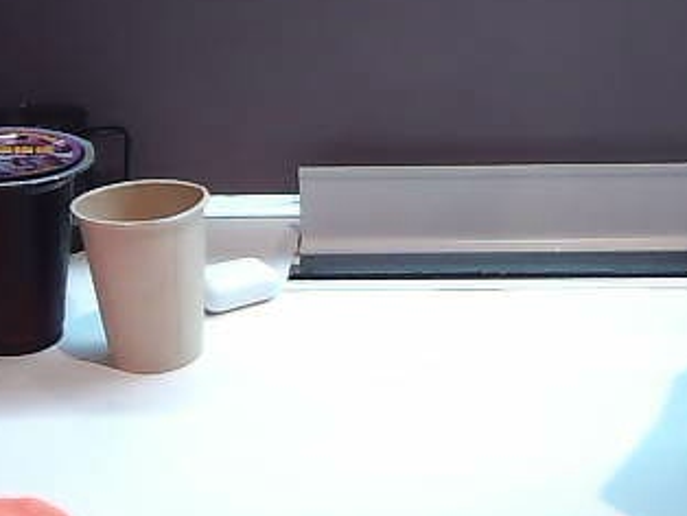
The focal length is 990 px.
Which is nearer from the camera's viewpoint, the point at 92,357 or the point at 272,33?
the point at 92,357

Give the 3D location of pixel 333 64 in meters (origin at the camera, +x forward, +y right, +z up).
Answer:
(0.748, -0.007, 0.146)

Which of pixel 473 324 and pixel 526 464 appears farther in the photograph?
pixel 473 324

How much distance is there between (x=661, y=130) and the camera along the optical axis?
750 millimetres

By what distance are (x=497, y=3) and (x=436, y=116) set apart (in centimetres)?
9.6

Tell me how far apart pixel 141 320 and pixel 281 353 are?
0.275 ft

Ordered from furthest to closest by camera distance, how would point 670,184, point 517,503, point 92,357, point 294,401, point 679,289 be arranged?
1. point 670,184
2. point 679,289
3. point 92,357
4. point 294,401
5. point 517,503

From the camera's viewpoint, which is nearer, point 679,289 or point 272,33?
point 679,289

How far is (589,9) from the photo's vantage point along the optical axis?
719 millimetres

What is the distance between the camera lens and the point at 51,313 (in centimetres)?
58.8

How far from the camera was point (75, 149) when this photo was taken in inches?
22.76

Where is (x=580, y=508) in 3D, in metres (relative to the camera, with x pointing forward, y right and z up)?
(0.427, 0.103, -0.108)

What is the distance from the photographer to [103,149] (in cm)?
75.6

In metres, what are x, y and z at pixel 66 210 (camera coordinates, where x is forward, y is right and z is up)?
(0.562, -0.154, 0.026)

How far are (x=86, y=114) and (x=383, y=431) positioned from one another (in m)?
0.400

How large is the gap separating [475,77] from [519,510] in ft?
1.317

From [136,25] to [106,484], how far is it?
1.314ft

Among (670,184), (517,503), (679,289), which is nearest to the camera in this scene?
(517,503)

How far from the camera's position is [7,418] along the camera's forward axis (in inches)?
20.44

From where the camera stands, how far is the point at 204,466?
47.0 cm

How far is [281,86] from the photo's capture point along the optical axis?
2.483 feet

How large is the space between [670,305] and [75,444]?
36.7cm

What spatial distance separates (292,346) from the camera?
0.584 m
